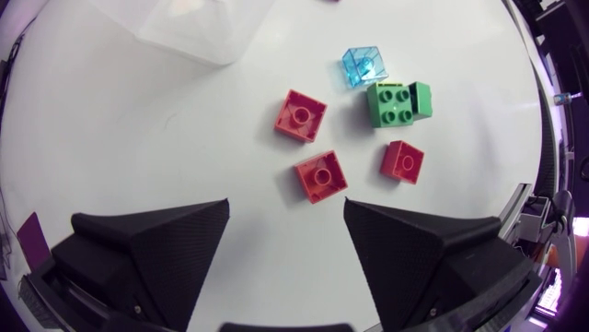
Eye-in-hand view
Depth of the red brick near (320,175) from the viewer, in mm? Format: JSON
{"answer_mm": 163}

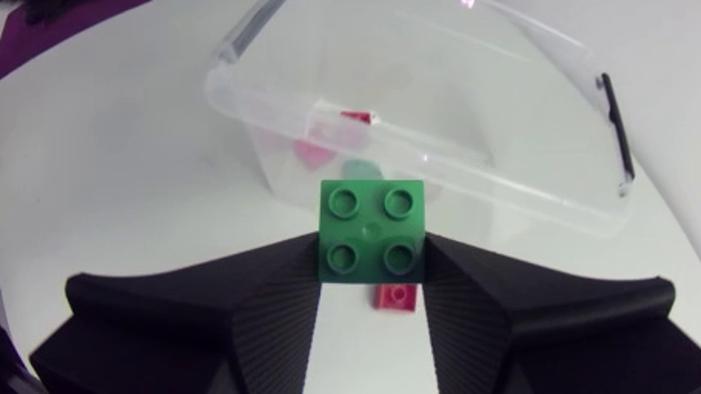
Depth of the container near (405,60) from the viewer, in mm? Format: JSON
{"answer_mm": 319}

